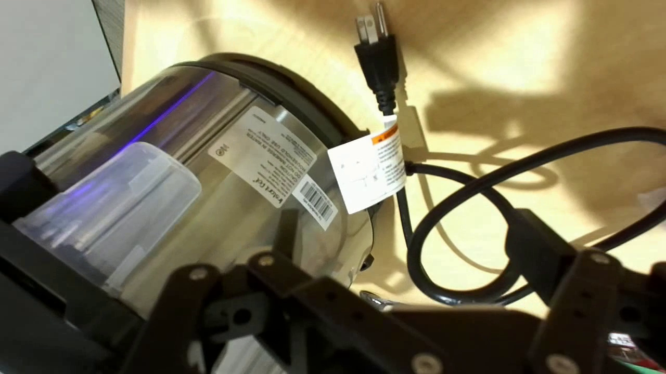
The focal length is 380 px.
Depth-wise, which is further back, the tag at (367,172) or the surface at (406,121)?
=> the surface at (406,121)
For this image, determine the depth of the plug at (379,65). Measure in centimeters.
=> 24.7 cm
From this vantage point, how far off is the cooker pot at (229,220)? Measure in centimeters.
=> 23.7 cm
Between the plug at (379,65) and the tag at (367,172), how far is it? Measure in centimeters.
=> 7.0 cm
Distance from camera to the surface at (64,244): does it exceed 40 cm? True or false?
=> false
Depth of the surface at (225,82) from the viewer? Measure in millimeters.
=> 286 mm
